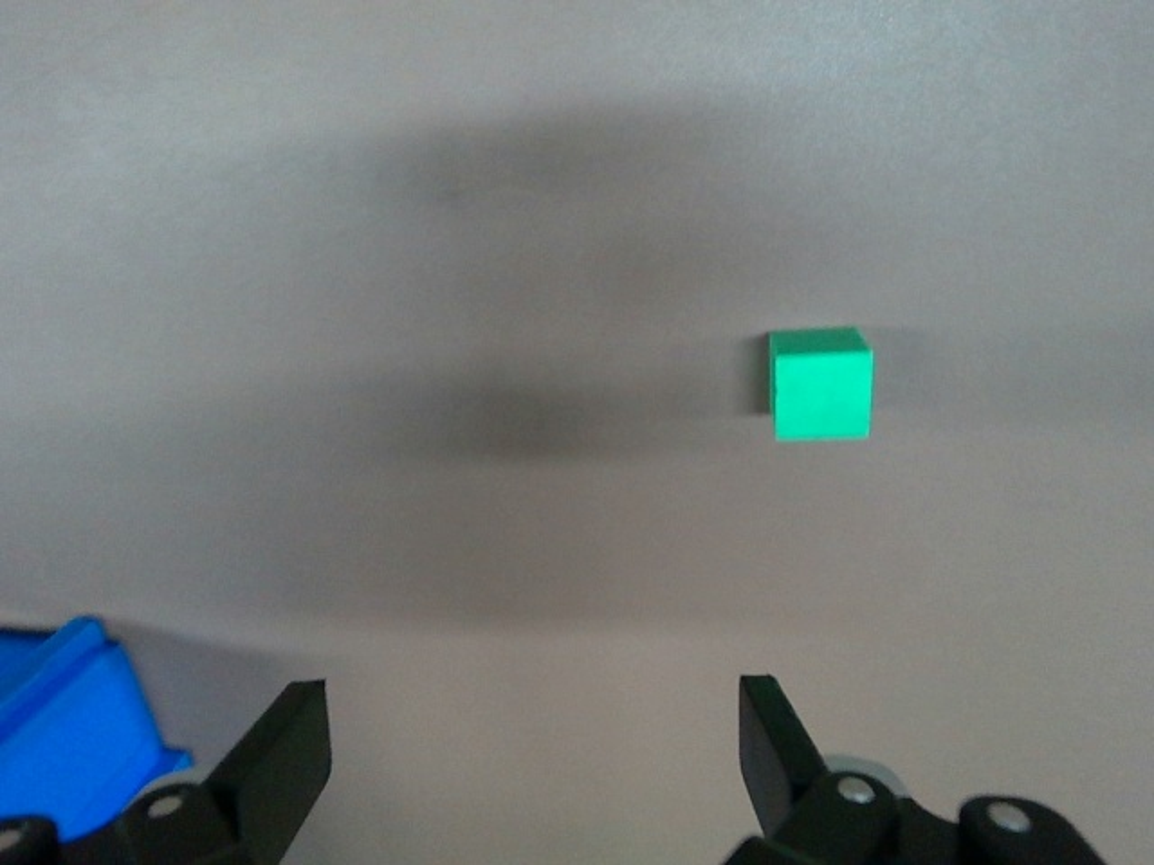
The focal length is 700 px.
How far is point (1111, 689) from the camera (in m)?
0.336
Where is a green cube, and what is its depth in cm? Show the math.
Position in the image: (819, 368)
Endpoints: (819, 330), (823, 438)
Span in pixels = √((823 − 819)² + (438 − 330)²) = 108 px
Real span ≈ 4.4 cm
Depth = focal length × real span / span in pixels = 700 × 4.4 / 108 = 28.5 cm
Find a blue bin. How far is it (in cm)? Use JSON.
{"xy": [82, 746], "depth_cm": 41.7}
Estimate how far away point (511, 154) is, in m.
0.279
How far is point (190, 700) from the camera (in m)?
0.463
